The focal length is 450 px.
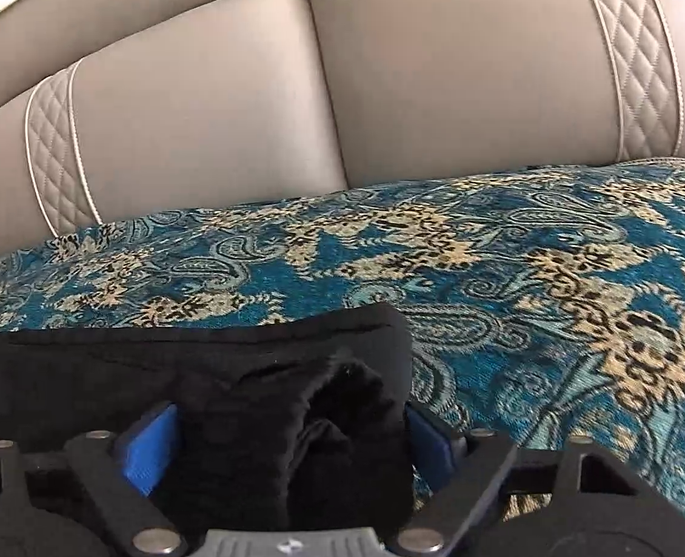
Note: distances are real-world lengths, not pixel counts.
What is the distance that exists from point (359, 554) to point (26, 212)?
0.619 metres

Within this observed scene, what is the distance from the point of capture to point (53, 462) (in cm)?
7.0

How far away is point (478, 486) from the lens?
71 mm

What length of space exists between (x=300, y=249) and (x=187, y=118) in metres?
0.247

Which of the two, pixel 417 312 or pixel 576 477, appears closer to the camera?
pixel 576 477

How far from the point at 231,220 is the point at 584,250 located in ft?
0.973

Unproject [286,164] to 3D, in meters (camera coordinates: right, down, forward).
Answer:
(-0.056, -0.117, 0.454)

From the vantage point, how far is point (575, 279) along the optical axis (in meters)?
0.207

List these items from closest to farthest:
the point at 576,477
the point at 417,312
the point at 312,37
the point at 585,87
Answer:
the point at 576,477, the point at 417,312, the point at 585,87, the point at 312,37

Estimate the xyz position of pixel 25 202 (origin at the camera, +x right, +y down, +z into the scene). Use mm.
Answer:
(-414, -106, 488)

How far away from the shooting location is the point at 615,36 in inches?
13.52

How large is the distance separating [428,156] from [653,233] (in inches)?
9.75

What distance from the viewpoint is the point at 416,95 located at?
41.2 centimetres

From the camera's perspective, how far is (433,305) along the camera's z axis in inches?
8.48

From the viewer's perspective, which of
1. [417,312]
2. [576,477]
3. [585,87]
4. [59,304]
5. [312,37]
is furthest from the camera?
[312,37]

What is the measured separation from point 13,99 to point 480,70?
60.1cm

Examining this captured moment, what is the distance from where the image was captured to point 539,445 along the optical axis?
0.140m

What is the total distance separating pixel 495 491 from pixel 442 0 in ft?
1.454

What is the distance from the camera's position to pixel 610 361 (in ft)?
0.525

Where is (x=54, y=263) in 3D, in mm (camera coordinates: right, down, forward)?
(-331, -21, 451)

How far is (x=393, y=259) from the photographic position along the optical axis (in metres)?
0.258

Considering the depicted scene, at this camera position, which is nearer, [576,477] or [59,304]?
[576,477]

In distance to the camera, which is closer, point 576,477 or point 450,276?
point 576,477
